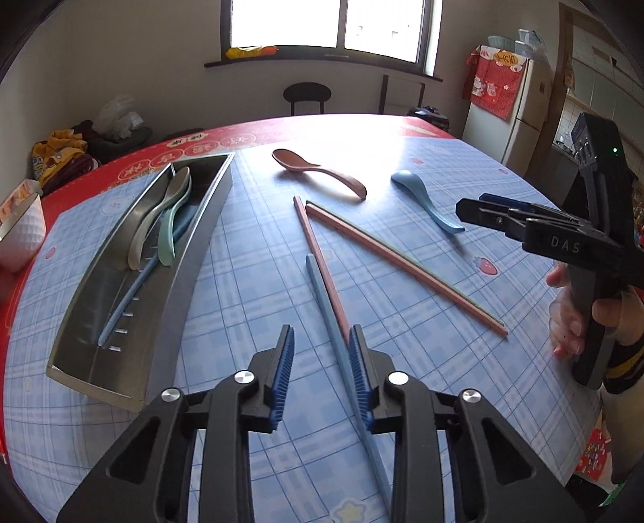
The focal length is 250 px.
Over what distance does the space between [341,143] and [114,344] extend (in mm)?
442

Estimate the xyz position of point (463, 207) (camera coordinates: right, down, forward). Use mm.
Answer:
(108, -45, 160)

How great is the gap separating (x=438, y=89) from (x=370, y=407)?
80.75 inches

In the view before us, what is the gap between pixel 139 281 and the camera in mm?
173

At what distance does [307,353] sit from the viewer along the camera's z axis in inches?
5.90

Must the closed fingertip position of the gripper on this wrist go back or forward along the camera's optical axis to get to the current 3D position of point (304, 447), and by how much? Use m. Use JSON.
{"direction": "back", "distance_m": 0.021}

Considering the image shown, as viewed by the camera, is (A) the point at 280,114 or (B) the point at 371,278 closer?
(B) the point at 371,278

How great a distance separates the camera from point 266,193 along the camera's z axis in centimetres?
27.7

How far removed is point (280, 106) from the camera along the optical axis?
3.619ft

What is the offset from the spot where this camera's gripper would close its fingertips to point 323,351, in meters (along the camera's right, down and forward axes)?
(0.002, 0.018, 0.021)

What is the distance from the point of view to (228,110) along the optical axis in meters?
1.006

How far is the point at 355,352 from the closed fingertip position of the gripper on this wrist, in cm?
3.7

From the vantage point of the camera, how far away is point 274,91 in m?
1.032

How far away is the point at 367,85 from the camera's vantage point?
1185mm

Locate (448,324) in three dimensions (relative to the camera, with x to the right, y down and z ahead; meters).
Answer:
(0.097, 0.043, 0.167)

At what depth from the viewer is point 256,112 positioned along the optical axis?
1.075 meters

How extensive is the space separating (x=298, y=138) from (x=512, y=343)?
46.0 centimetres

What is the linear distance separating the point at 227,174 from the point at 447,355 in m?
0.282

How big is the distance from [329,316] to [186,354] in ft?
0.335

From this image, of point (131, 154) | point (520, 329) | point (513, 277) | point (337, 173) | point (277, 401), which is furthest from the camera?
point (131, 154)

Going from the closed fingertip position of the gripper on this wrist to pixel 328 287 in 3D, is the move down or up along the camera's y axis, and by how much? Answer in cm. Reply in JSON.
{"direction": "up", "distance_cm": 2.0}

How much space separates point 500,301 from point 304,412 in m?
0.190

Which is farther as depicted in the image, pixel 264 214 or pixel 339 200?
pixel 339 200

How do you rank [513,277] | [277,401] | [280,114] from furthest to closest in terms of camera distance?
1. [280,114]
2. [513,277]
3. [277,401]

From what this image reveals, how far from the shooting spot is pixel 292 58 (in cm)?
92.5

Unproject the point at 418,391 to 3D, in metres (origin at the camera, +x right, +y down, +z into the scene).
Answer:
(0.032, 0.040, 0.069)

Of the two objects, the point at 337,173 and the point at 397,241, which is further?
the point at 337,173
